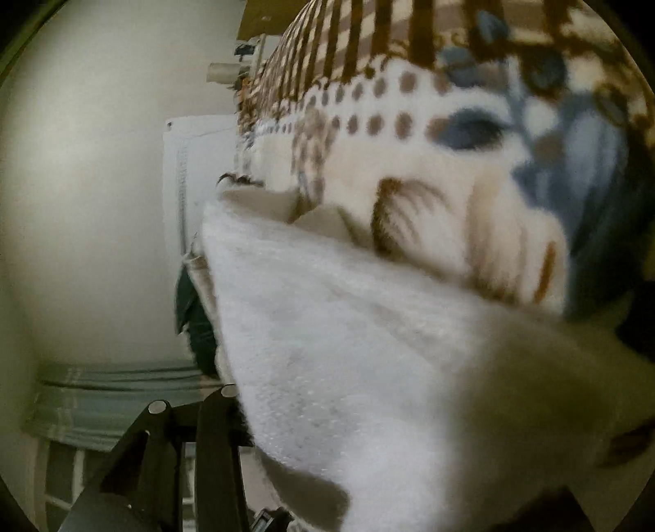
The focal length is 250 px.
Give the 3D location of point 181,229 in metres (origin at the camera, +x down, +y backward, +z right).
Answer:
(-0.299, -1.412, -0.919)

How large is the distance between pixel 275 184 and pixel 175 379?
223.6 centimetres

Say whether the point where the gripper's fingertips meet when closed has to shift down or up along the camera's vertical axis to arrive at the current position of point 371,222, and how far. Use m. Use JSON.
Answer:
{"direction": "up", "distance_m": 0.062}

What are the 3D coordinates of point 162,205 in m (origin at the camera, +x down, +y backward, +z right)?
(-0.448, -1.314, -1.024)

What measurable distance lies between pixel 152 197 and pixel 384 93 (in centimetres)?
169.4

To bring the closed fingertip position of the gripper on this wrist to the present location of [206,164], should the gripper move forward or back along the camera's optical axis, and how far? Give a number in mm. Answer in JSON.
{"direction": "forward", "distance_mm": 1160}

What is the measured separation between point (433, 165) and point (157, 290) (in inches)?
76.38

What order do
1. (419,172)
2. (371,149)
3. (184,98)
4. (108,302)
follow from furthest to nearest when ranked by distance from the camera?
(108,302) > (184,98) > (371,149) > (419,172)

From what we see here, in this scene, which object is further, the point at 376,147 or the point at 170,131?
the point at 170,131

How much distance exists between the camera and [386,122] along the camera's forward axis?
9.4 cm

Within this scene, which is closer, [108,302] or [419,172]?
[419,172]

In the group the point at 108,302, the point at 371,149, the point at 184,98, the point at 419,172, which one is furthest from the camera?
the point at 108,302

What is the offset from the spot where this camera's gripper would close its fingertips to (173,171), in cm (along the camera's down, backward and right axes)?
(-67.7, -111.9, -92.5)

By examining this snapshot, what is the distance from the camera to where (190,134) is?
1.185 meters

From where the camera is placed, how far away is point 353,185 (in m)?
0.124

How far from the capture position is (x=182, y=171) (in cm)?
126.2

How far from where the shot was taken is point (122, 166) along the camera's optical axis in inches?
43.80

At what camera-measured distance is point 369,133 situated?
0.349ft

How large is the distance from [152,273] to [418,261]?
1873 millimetres

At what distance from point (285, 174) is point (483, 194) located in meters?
0.214

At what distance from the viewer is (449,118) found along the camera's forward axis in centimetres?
6.5

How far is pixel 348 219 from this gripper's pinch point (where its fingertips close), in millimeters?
68

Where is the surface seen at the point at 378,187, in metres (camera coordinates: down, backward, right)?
(-0.039, -0.105, 0.024)

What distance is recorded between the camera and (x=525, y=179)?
4.7cm

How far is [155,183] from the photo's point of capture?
125.4 centimetres

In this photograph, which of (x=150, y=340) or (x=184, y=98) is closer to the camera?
(x=184, y=98)

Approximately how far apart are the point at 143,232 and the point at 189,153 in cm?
60.7
